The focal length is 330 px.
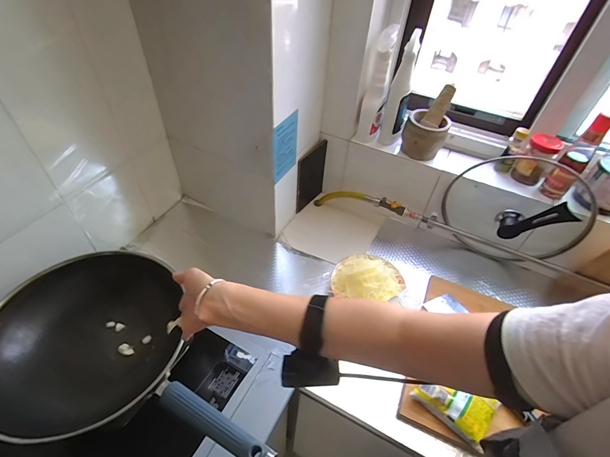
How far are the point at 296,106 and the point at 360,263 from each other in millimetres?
443

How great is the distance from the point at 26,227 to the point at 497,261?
1.114 meters

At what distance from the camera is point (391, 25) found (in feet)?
2.342

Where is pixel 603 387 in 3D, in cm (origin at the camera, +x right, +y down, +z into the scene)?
(19.3, 10.3, 21.7)

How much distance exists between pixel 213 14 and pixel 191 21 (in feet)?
0.183

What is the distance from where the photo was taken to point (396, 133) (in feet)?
2.862

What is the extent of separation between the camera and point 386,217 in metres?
1.012

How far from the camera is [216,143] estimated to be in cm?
81.4

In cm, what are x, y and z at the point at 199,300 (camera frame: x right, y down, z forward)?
(-13.1, 8.9, 41.4)

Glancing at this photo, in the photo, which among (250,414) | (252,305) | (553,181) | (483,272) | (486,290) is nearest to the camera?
(252,305)

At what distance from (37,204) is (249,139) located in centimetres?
43.7

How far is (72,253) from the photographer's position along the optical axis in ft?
2.431

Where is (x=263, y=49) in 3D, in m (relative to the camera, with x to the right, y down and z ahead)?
(-0.074, -0.316, 0.590)

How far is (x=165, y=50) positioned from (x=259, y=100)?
0.221 metres

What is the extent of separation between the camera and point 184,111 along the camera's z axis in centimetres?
78.5

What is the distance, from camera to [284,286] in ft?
2.837

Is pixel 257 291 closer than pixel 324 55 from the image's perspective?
Yes

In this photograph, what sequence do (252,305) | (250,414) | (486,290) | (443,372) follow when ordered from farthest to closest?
(486,290) > (250,414) > (252,305) > (443,372)

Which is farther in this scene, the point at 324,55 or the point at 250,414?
the point at 324,55

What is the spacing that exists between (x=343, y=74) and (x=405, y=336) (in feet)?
2.185

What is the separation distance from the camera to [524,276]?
90.8 cm

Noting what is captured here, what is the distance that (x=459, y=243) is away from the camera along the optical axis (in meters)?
0.951

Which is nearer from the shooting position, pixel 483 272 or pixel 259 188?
pixel 259 188
